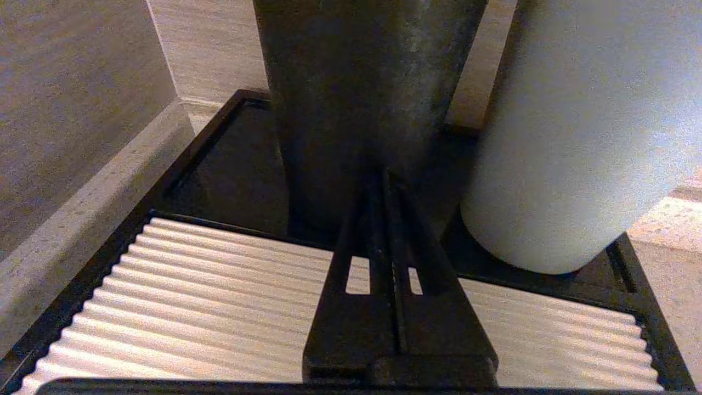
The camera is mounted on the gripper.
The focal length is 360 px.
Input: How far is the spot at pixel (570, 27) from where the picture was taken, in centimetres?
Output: 10.3 cm.
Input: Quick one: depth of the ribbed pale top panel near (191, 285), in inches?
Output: The camera is 5.4 in from the ribbed pale top panel near (191, 285).
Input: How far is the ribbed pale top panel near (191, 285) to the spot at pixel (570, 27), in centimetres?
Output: Approximately 15.6 cm.
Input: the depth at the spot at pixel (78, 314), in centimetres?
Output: It's 12.9 cm away.
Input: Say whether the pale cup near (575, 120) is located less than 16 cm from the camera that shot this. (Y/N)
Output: Y
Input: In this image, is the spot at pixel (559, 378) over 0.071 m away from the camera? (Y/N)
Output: Y
